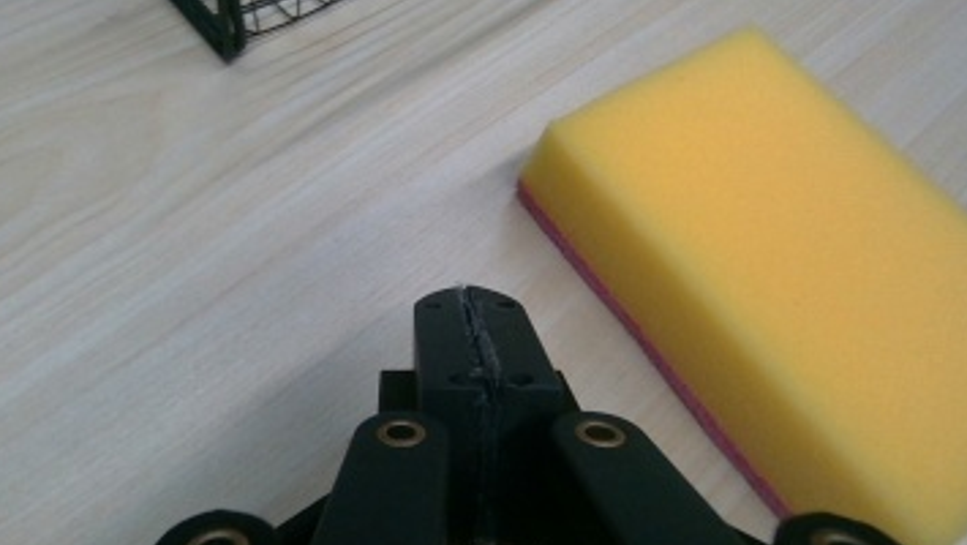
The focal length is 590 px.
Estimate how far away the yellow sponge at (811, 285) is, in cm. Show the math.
True size ~ 7.7 cm
Edges: (678, 393), (933, 188)
Size in the image = sqrt((933 - 678)**2 + (393 - 188)**2) = 327 px
Distance = focal length * true size / size in the image = 590 * 7.7 / 327 = 13.9 cm
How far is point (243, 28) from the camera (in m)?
0.162
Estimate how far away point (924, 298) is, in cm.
12.7
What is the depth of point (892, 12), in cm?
20.4
